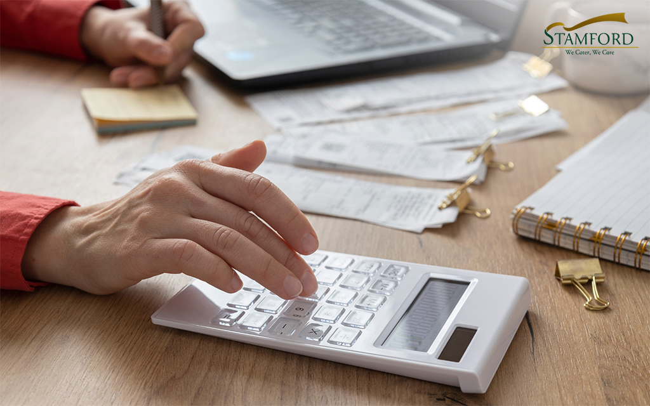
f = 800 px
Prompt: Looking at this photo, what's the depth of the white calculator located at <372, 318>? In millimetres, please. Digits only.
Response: 355

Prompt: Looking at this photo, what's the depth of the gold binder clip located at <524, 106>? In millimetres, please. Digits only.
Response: 575

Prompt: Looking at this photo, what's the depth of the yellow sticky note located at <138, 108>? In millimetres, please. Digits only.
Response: 568

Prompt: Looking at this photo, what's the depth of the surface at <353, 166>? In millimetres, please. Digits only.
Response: 499

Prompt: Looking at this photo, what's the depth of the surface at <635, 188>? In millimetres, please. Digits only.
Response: 432

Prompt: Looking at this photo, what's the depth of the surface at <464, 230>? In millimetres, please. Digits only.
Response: 434

